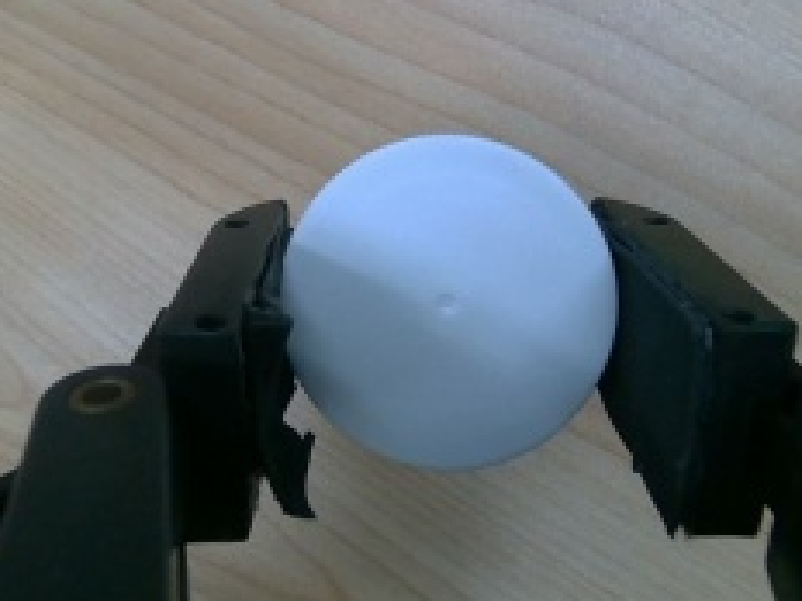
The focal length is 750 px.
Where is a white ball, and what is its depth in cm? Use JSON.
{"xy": [451, 278], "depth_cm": 8.7}
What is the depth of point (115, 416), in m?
0.065
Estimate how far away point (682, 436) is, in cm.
7.4
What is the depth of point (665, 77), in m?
0.154
